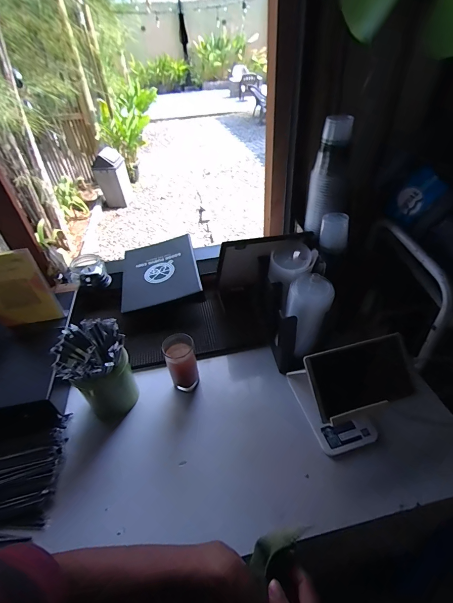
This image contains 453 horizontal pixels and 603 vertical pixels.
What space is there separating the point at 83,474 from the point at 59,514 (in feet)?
0.22

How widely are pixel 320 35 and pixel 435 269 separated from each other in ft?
1.72

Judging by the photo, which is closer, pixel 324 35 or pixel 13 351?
pixel 324 35

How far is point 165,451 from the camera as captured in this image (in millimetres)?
622

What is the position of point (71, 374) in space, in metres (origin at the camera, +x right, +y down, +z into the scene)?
(-0.281, 0.132, 0.557)

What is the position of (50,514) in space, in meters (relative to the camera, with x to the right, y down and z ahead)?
(-0.313, 0.380, 0.548)

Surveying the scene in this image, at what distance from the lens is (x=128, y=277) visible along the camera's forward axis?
0.97m

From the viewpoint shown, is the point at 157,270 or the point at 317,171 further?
the point at 157,270

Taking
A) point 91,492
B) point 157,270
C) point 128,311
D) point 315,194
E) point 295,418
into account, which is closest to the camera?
point 91,492

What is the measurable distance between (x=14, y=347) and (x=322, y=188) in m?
0.82

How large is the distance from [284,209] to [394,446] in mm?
638

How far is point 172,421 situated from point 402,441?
1.535 feet

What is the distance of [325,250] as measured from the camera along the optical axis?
2.380ft

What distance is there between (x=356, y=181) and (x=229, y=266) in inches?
14.65

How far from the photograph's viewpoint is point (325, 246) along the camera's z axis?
718 millimetres

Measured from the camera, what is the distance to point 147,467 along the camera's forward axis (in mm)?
601

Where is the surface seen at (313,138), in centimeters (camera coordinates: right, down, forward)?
(21.0, -39.7, 74.6)

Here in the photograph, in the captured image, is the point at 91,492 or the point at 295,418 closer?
the point at 91,492

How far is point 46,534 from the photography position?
52.5 centimetres

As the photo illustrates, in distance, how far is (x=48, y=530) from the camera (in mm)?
530

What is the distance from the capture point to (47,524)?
21.09 inches

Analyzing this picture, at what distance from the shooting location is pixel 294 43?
627 mm

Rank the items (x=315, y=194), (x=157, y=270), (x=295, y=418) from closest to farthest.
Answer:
(x=295, y=418), (x=315, y=194), (x=157, y=270)
